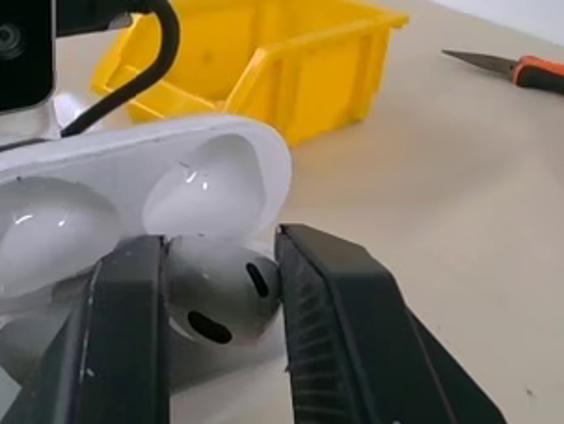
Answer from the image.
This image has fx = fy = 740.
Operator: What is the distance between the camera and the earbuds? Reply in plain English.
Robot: The earbuds lies at roughly 3.7 inches from the camera.
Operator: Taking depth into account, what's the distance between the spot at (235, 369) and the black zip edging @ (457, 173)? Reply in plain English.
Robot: I can't tell, because I don't see any black zip edging.
